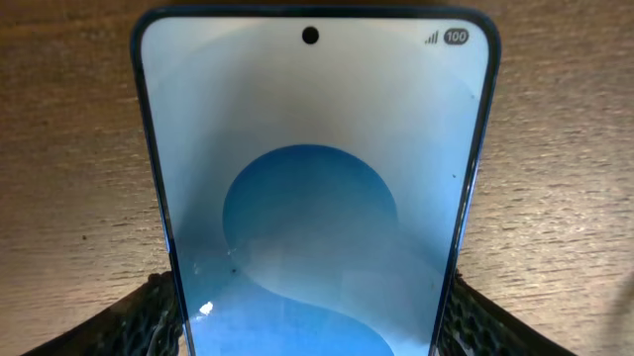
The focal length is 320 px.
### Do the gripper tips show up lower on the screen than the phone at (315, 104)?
yes

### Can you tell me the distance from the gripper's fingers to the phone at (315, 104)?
5.6 cm

